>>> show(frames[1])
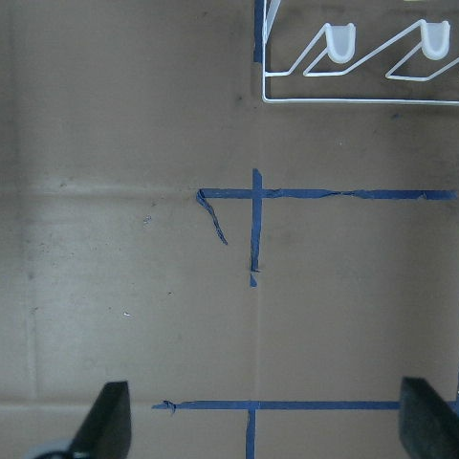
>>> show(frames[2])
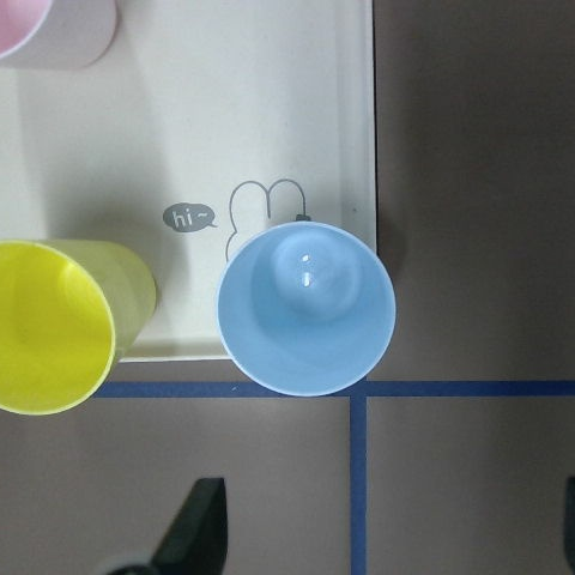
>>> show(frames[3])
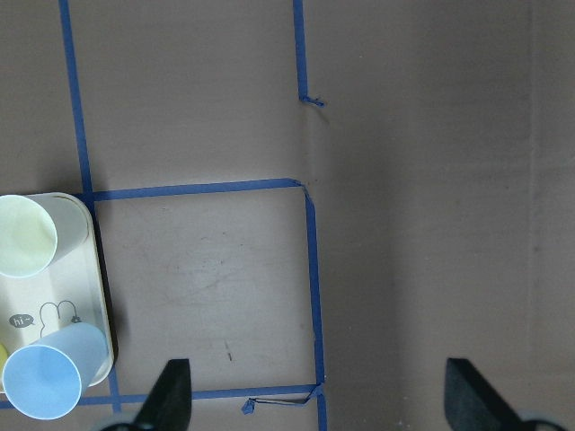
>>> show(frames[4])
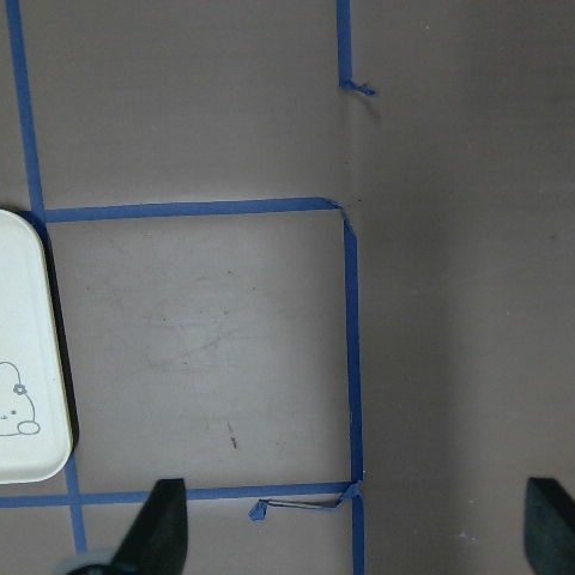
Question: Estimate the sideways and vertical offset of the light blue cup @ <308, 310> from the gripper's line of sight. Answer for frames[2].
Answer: left 3.8 cm and up 3.3 cm

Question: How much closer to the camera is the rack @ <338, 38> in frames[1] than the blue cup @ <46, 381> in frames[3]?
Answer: 13.5 cm

